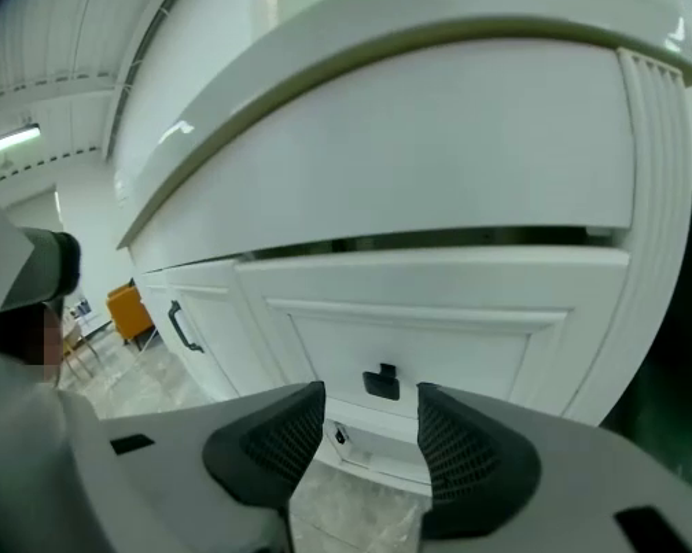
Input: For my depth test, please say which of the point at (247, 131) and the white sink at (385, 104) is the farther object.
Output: The point at (247, 131)
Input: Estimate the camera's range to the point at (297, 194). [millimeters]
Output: About 116 mm
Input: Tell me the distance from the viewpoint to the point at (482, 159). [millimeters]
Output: About 68 mm
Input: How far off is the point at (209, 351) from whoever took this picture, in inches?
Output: About 14.2 in
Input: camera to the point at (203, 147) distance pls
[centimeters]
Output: About 13.1 cm
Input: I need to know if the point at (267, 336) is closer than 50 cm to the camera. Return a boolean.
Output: True
